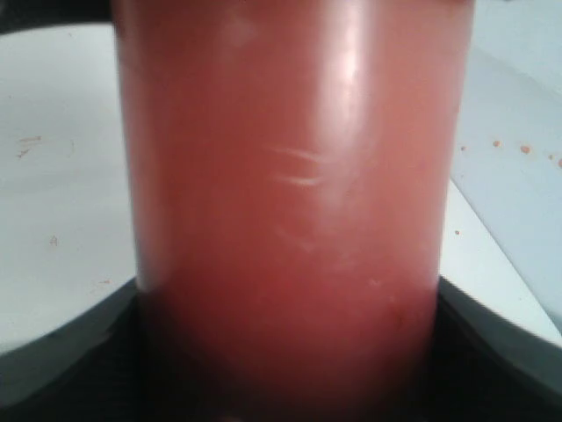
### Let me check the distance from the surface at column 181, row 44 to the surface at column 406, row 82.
I'd say 36 mm.

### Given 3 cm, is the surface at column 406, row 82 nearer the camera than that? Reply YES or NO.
NO

